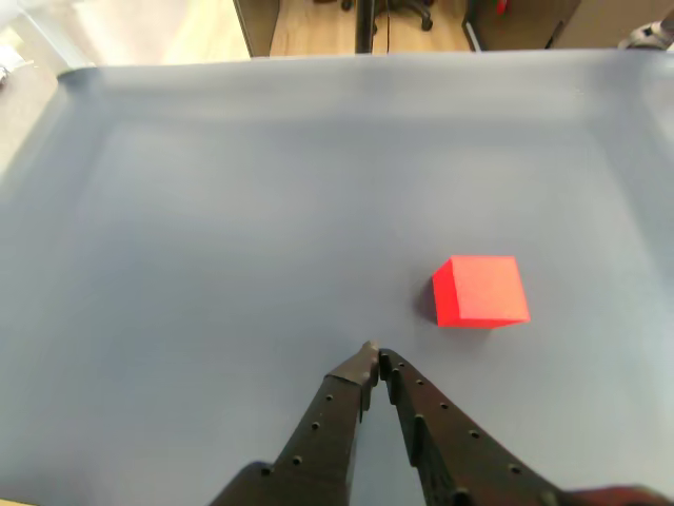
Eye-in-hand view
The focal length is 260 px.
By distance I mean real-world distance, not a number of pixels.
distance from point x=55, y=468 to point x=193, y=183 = 8.7 inches.
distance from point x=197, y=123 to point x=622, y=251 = 15.4 inches.
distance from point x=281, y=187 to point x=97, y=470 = 9.1 inches.
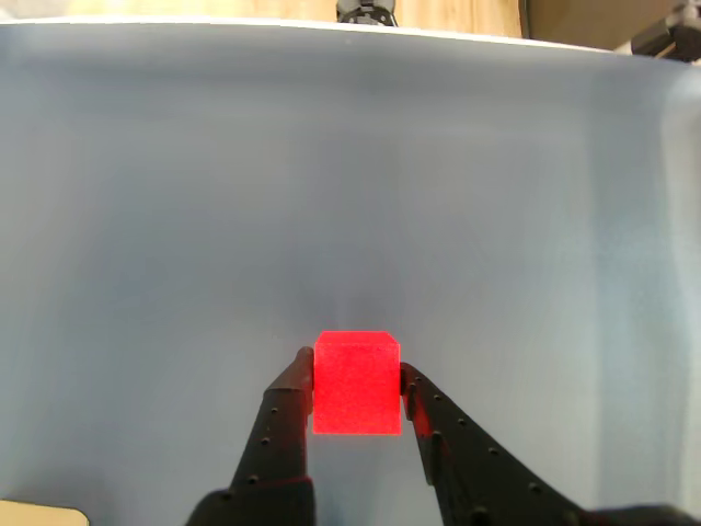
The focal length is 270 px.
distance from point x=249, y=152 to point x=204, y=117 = 1.6 inches.
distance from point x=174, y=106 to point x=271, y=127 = 2.7 inches.
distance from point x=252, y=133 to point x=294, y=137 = 1.2 inches.
